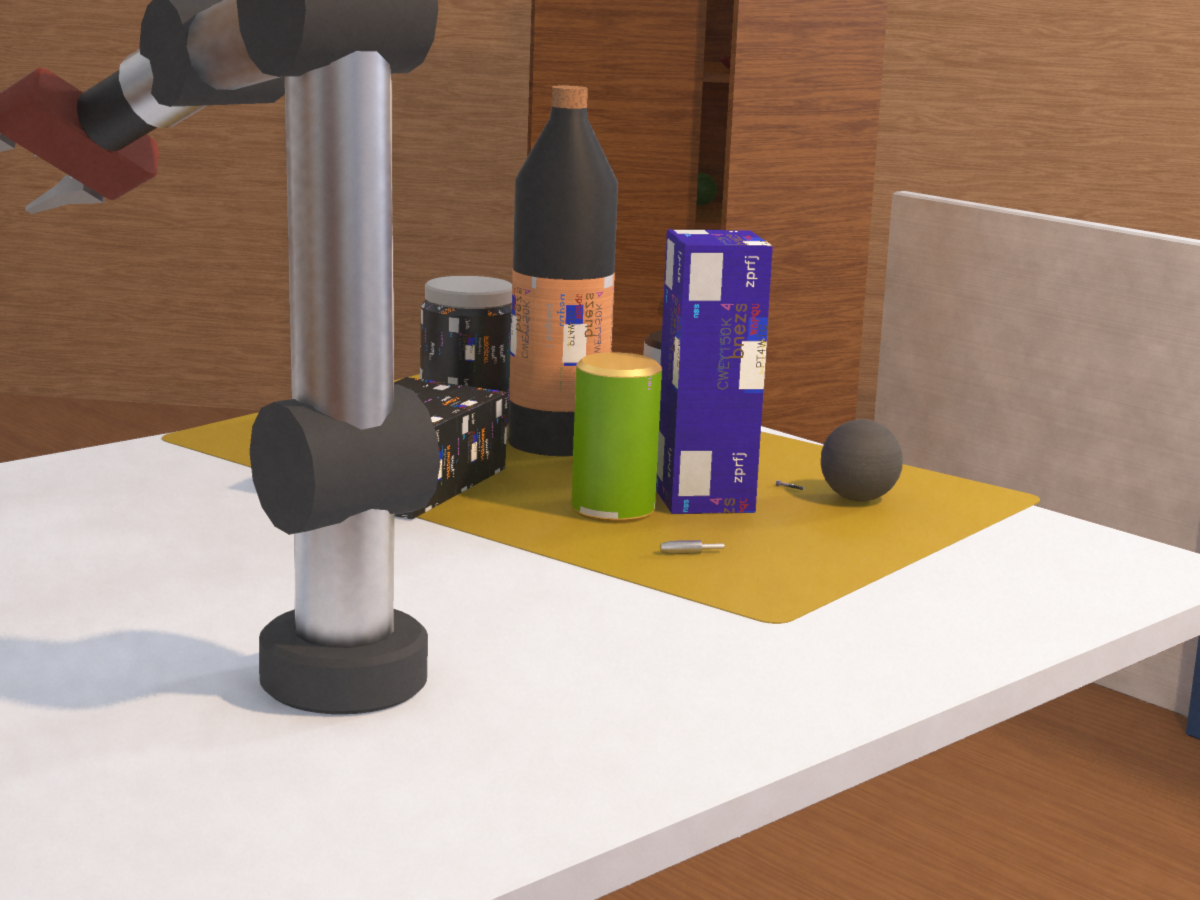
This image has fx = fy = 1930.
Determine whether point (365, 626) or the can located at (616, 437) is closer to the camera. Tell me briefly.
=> I'd say point (365, 626).
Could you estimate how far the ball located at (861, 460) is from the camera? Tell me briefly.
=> Roughly 1.54 m from the viewpoint.
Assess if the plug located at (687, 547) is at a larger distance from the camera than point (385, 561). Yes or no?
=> yes
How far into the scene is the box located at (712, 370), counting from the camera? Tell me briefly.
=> About 1.50 m.
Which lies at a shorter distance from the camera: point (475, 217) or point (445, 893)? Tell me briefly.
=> It looks like point (445, 893) is nearer.
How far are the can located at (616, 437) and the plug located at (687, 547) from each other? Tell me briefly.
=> About 0.11 m, straight-line.
